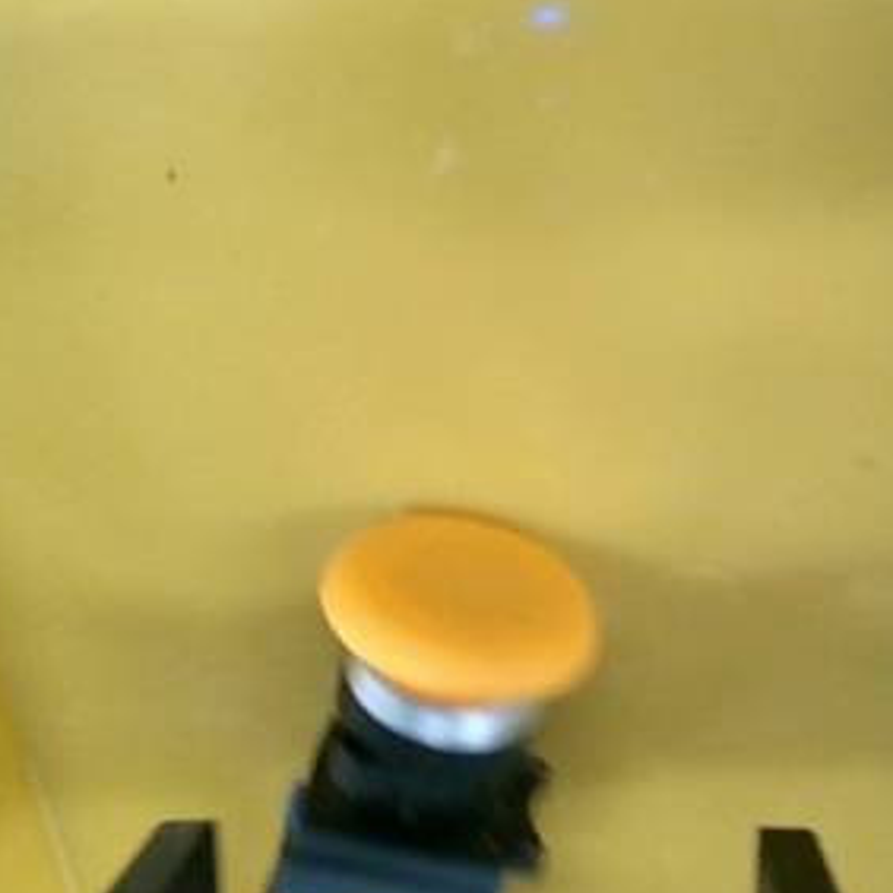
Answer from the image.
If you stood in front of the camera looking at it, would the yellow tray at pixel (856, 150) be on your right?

No.

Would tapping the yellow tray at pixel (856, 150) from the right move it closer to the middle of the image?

Yes.

